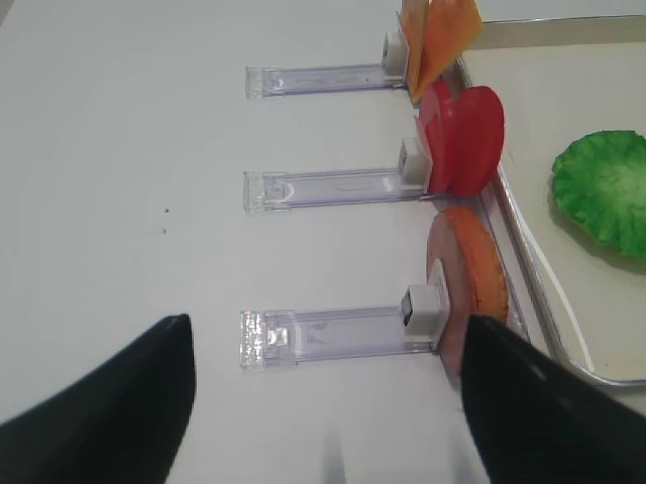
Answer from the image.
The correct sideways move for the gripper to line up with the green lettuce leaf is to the right.
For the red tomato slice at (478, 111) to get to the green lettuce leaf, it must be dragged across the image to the right.
